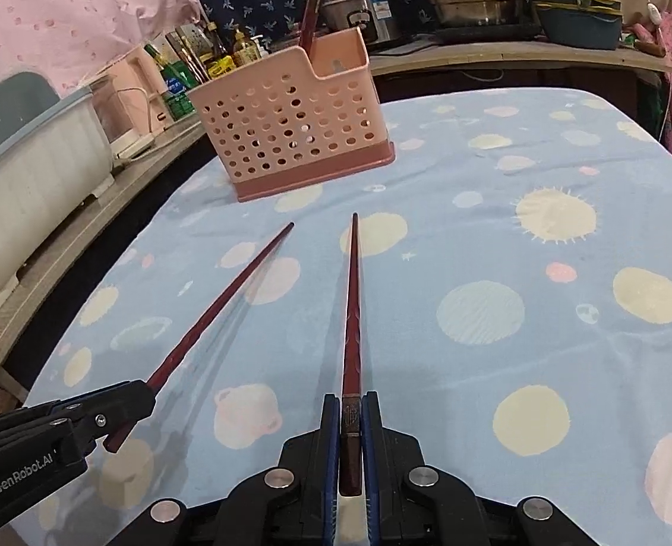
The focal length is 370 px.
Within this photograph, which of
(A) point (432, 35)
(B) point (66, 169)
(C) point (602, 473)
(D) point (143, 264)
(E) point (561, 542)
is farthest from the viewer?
(A) point (432, 35)

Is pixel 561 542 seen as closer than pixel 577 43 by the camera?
Yes

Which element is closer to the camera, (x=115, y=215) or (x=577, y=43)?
(x=115, y=215)

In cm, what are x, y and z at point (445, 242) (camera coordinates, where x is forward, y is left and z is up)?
(24.3, -7.4, 2.2)

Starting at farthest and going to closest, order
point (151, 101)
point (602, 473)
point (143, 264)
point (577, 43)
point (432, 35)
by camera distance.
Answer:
point (432, 35)
point (151, 101)
point (577, 43)
point (143, 264)
point (602, 473)

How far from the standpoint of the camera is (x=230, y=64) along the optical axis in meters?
1.051

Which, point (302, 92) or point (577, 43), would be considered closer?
point (302, 92)

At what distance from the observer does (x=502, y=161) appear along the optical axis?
0.992 ft

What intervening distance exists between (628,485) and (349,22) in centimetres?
112.4

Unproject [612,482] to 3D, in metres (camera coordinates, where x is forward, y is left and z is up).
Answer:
(0.098, -0.111, -0.080)

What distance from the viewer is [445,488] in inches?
2.64

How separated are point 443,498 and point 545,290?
15.9cm

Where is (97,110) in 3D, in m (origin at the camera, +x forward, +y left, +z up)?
(0.644, 0.535, 0.383)

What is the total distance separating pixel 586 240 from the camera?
20.1 cm

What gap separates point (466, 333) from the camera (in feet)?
0.599

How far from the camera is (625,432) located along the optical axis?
11.0 centimetres

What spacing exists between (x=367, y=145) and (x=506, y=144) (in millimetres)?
141

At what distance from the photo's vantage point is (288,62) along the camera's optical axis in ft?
0.996

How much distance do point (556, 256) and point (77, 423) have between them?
0.251m

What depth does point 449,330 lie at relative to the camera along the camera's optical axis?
0.187 meters

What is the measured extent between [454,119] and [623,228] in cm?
27.9

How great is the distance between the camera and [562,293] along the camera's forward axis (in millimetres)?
178

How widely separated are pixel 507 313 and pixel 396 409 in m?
0.079
